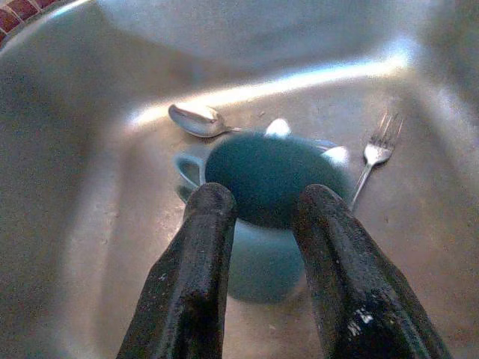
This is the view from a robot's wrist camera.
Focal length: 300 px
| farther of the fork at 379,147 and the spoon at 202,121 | spoon |
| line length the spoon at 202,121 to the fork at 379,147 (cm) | 18.3 |
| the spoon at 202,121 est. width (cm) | 3.4 |
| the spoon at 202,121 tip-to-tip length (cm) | 8.3 |
